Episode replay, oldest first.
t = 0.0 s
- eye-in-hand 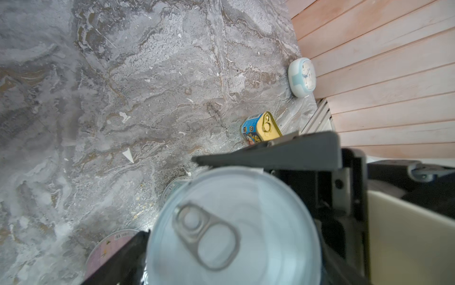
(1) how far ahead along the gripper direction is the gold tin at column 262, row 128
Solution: 22.8 cm
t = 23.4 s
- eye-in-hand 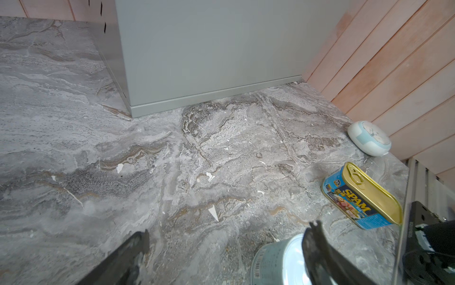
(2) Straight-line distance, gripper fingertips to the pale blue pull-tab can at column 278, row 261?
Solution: 8.7 cm
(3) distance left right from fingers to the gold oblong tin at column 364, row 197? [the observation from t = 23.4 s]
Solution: 22.0 cm to the right
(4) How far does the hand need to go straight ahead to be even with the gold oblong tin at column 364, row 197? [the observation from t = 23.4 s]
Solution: 12.2 cm
